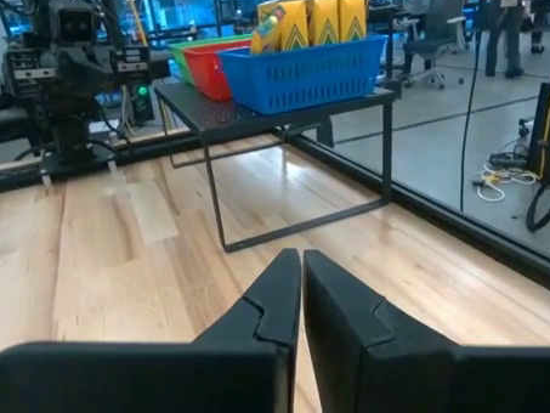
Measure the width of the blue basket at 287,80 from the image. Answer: 5.3 cm
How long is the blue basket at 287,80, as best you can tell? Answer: 15.3 cm
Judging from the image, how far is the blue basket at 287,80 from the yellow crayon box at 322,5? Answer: 8.1 cm
